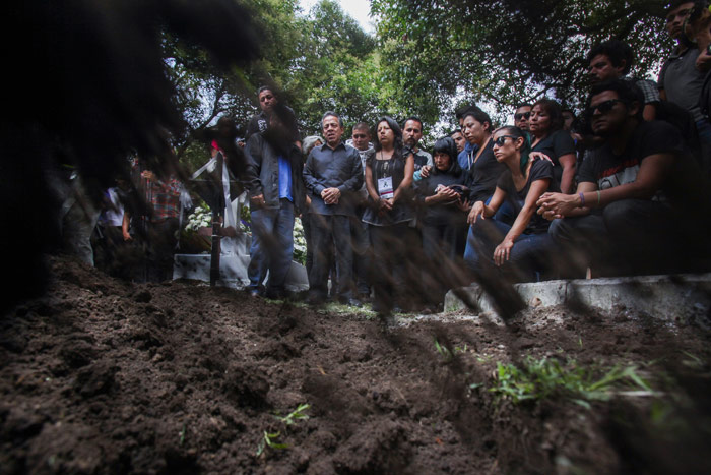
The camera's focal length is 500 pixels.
Operator: how wide the black pants seen at (622, 240) is, in feet?
Robot: About 1.2 feet
Operator: how wide the girl with long hair seen at (526, 224) is, in feet?
Robot: About 1.8 feet
Operator: The black pants seen at (622, 240) is how far from the camera, in feet?
Robot: About 8.7 feet
Operator: Which is further into the scene, the girl with long hair seen at (526, 224) or the man wearing sunglasses seen at (625, 193)?
Robot: The girl with long hair
Operator: I want to know how far the black shirt seen at (634, 157) is from the camera. (Unit: feet)
Robot: About 8.9 feet
